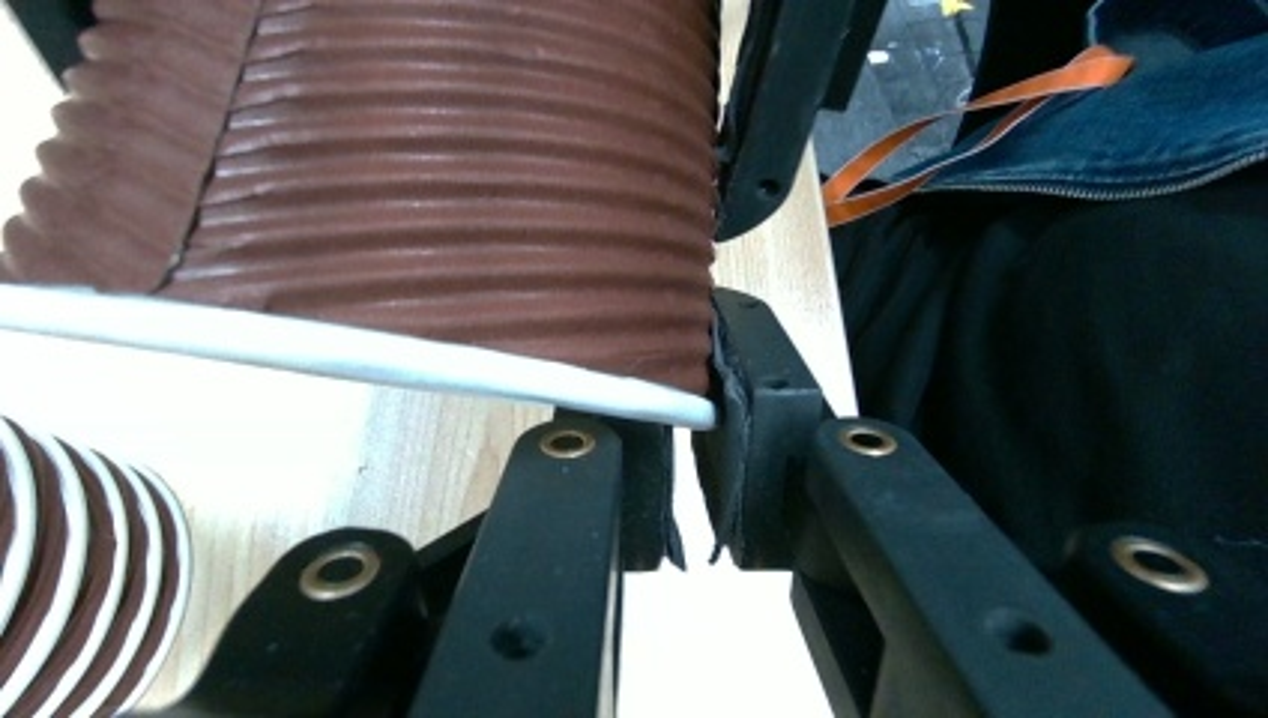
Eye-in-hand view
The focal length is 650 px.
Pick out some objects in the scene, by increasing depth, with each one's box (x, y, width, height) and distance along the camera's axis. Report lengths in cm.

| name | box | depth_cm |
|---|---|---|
| brown white striped coaster | [0, 431, 90, 284] | 13.9 |
| brown white striped coaster | [12, 443, 117, 272] | 15.1 |

